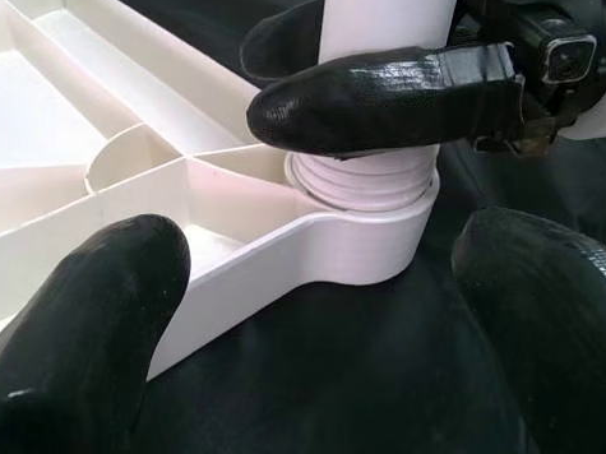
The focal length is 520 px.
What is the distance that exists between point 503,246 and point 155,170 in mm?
105

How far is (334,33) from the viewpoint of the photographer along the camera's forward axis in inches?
5.18

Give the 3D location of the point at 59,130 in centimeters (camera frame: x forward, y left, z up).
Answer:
(21.9, 10.6, 4.2)

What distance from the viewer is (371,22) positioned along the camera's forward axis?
123 mm

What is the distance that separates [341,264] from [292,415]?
4.6 centimetres

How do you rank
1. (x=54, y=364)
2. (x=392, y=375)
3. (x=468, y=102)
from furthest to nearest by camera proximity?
(x=392, y=375)
(x=468, y=102)
(x=54, y=364)

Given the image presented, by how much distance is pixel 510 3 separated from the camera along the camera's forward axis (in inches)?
5.19

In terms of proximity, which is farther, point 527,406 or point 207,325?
point 207,325

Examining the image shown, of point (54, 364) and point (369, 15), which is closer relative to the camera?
point (54, 364)

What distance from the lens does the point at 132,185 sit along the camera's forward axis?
0.495ft

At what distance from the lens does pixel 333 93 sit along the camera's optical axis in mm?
119

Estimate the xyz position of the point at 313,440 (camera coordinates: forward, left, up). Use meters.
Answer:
(0.139, -0.003, -0.056)

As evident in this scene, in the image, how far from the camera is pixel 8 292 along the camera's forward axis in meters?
0.145

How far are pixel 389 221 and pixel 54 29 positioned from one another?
0.254 metres

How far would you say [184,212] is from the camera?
17.1cm

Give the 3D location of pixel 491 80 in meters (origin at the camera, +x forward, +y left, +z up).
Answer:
(0.121, -0.043, 0.034)

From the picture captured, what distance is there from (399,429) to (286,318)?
0.154 ft

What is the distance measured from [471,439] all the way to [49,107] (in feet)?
0.711

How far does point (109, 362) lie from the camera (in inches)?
2.53

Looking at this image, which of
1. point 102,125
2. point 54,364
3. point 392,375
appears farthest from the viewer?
point 102,125

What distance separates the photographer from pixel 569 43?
11.8 centimetres

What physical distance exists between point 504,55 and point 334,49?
0.041 m
